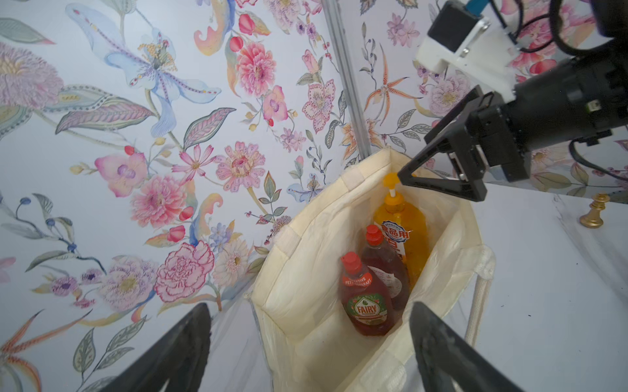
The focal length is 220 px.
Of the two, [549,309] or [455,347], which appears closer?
[455,347]

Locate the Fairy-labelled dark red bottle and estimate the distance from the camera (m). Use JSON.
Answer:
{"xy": [367, 305], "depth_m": 0.402}

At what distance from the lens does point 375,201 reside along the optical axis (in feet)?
1.448

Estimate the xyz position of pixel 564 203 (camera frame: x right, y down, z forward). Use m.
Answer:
(0.596, 0.028, 0.516)

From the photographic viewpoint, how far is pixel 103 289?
473mm

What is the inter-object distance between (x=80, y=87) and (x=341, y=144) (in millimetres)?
725

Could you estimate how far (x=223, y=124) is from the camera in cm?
57.8

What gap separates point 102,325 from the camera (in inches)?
19.00

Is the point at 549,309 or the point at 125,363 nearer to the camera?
the point at 549,309

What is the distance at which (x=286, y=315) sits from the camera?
1.068 feet

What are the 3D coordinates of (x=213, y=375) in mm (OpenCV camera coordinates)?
(-225, 401, 510)

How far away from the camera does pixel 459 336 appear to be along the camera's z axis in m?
0.072

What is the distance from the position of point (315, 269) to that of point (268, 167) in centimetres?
40.2

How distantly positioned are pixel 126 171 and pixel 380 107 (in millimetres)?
763

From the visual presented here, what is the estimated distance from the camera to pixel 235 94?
1.918ft

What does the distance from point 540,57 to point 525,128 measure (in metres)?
0.484

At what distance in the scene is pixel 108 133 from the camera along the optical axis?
43.6cm
